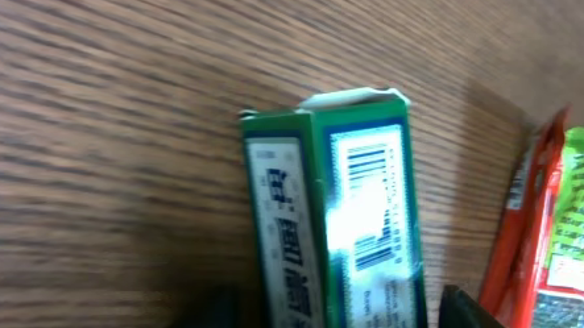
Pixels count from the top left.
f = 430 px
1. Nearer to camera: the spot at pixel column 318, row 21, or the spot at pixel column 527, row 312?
The spot at pixel column 318, row 21 is in front.
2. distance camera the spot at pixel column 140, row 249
9.2 cm from the camera.
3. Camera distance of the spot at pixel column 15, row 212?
8.1 cm or so.
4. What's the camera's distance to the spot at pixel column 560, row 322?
It's roughly 15.1 cm from the lens.
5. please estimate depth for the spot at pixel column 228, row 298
Around 9.1 cm.
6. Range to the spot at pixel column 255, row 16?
About 10.4 cm.
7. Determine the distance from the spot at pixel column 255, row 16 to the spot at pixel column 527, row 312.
Around 13.5 cm.
